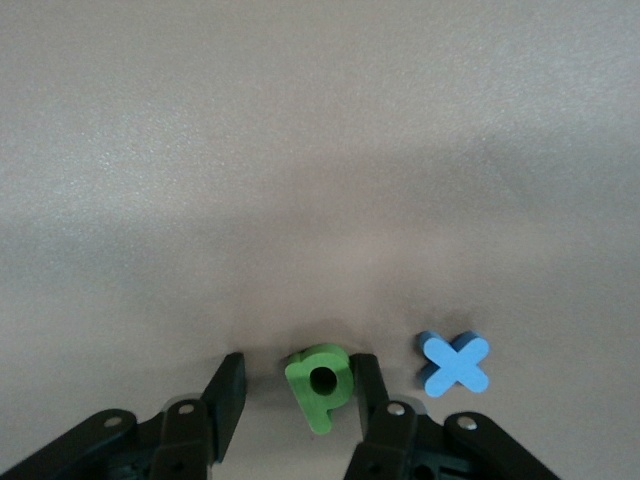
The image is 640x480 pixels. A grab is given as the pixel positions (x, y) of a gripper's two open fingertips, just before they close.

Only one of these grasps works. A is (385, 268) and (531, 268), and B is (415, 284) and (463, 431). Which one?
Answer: B

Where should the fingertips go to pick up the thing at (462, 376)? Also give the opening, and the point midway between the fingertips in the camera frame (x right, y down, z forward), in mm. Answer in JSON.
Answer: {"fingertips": [[389, 361], [509, 359]], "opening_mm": 46, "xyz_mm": [49, 45, 149]}

